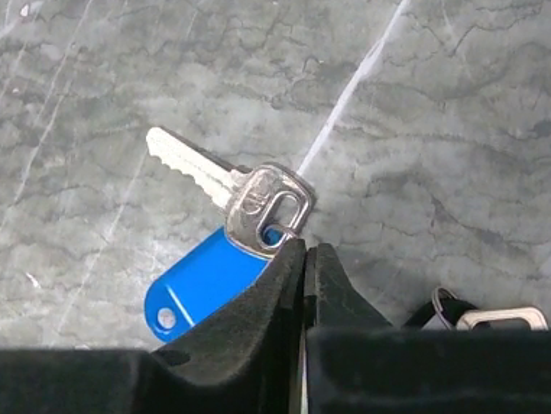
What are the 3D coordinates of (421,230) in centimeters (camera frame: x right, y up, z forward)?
(3.9, -0.6, 14.8)

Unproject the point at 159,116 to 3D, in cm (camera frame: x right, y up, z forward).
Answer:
(-3.3, 2.6, 16.8)

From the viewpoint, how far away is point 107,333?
0.624ft

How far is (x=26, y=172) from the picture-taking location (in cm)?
18.9

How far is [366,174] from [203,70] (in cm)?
5.4

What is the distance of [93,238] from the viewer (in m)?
0.185

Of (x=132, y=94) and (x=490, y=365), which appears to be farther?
(x=132, y=94)

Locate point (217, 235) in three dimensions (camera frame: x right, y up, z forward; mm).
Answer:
(-16, -8, 167)

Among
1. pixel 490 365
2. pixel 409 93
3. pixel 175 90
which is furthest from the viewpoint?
pixel 175 90

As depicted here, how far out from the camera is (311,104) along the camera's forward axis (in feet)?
0.496

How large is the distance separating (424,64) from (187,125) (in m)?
0.069

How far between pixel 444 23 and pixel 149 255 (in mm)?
109

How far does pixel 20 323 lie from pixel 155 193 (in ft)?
0.237

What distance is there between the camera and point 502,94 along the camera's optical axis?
0.439ft

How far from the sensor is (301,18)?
0.148 metres

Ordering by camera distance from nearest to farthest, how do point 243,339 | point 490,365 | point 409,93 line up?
point 490,365, point 243,339, point 409,93

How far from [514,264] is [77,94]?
0.135 meters

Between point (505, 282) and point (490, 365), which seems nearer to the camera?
point (490, 365)

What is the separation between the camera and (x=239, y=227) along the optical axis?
16.1cm

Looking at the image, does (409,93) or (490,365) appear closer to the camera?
(490,365)

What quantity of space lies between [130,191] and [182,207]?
0.018m

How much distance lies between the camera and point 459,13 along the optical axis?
0.439 ft

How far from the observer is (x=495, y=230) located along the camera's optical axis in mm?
141
